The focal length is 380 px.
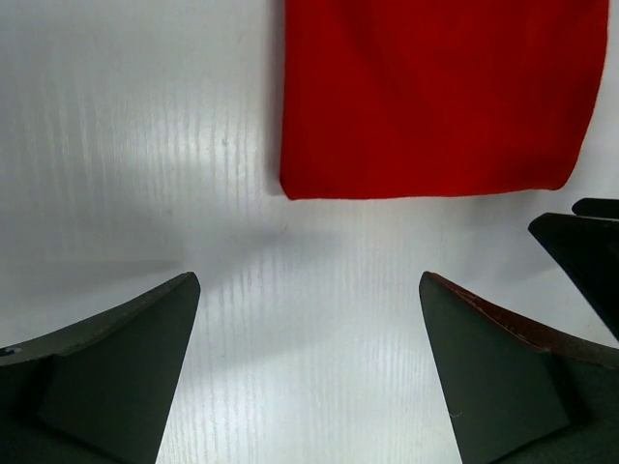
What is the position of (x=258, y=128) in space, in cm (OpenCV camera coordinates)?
(-1.8, -4.9, 16.3)

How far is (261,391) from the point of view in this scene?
0.198 metres

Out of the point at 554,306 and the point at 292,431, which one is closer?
the point at 292,431

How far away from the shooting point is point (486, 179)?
226mm

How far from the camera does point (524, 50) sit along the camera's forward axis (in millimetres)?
215

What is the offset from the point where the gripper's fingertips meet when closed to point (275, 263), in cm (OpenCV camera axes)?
(-1.1, -0.6, 3.3)

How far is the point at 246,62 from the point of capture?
154 millimetres

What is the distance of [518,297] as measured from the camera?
0.282 metres

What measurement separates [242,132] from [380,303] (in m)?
0.124

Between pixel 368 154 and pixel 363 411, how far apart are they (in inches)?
6.29

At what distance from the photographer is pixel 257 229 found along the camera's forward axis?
0.175 metres

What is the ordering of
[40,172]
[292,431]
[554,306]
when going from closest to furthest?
[40,172] → [292,431] → [554,306]

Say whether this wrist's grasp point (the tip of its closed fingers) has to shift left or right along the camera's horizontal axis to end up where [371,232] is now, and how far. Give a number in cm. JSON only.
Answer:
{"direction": "right", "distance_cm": 4.0}

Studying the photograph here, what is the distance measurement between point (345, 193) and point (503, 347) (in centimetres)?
11.4

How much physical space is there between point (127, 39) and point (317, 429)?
0.217m

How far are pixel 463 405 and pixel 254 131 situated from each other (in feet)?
0.421

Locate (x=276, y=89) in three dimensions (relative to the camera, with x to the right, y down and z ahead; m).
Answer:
(-0.011, -0.065, 0.162)

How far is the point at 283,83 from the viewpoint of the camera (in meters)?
0.163

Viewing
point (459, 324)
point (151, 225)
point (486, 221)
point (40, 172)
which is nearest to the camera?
point (459, 324)

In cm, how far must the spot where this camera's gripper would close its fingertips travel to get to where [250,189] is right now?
4.9

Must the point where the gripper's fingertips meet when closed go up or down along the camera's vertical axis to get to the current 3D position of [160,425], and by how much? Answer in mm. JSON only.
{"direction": "down", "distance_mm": 39}

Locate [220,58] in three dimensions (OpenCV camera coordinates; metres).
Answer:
(-0.032, -0.072, 0.149)

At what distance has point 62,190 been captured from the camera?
0.449 ft

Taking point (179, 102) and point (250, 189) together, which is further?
point (250, 189)

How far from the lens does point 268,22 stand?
154 millimetres

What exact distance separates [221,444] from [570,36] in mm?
316

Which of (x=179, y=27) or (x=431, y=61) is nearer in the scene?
(x=179, y=27)
